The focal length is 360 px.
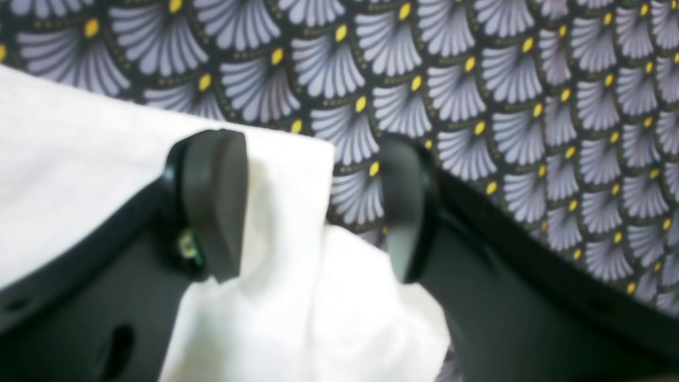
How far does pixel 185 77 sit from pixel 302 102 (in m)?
0.042

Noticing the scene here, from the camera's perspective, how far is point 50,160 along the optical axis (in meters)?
0.113

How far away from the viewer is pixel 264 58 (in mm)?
127

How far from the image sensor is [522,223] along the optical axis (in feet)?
0.601

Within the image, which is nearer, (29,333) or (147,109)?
(29,333)

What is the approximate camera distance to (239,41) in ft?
0.404

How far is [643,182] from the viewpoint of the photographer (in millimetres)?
207

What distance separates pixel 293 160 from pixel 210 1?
0.062 metres

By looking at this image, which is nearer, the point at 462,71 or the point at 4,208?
the point at 4,208

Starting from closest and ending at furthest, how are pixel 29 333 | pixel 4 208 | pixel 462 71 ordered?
pixel 29 333
pixel 4 208
pixel 462 71

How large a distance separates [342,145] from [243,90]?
0.144 feet

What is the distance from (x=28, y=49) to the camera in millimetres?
104

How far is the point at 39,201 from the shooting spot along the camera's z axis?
11.5 cm

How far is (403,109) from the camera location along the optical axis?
0.152 meters

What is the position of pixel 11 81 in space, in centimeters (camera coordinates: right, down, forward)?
(-10.4, -3.5, 10.5)

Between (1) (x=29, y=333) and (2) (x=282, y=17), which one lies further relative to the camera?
(2) (x=282, y=17)

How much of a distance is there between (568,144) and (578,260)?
0.217 ft

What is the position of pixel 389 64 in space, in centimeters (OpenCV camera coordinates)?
(2.0, -5.1, 14.5)

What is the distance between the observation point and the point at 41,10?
10.2 centimetres

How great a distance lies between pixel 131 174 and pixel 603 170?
22.4 centimetres

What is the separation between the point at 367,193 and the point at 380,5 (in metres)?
0.074

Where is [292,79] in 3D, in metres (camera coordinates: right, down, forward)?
(-0.018, -0.042, 0.133)

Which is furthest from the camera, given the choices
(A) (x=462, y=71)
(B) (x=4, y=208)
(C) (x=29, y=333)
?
(A) (x=462, y=71)
